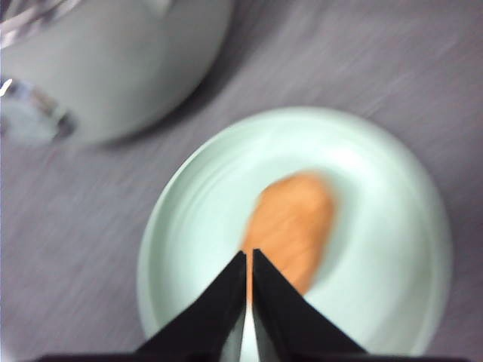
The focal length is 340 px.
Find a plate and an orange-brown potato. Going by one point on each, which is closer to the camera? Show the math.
Plate: pixel (381, 286), depth ≈ 22.7 cm
Orange-brown potato: pixel (290, 222), depth ≈ 20.0 cm
Depths: 20.0 < 22.7
Closer to the camera: orange-brown potato
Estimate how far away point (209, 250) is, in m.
0.262
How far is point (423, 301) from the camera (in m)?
0.212
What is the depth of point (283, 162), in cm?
27.0
